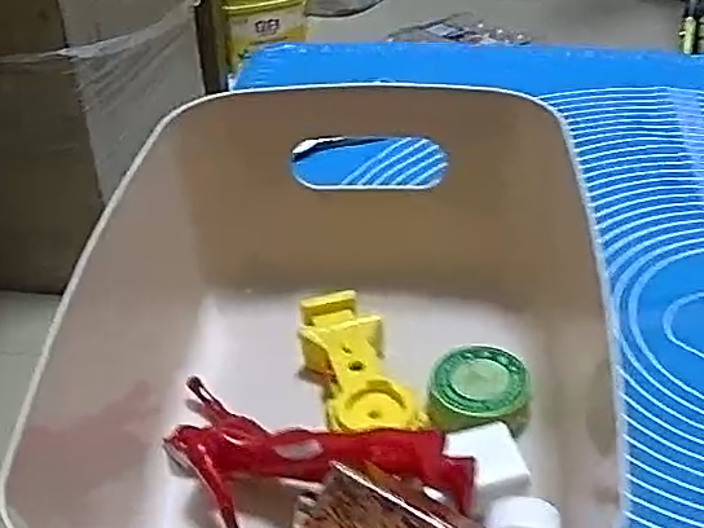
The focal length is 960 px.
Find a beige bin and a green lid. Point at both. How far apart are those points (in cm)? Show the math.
Beige bin: pixel (121, 280), depth ≈ 40.6 cm
Green lid: pixel (479, 387), depth ≈ 44.2 cm
Offset in the image plane ≈ 16.6 cm
Depth offset = 44.2 − 40.6 = 3.6 cm
Straight-line distance = √(offset in the image plane² + depth offset²) = √(16.6² + 3.6²) = 17.0 cm
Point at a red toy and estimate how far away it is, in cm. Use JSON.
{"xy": [289, 454], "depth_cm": 39.5}
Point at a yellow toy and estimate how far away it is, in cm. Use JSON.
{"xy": [353, 370], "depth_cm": 46.4}
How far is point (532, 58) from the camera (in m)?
0.741
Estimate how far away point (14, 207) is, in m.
1.210
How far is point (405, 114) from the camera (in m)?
0.481
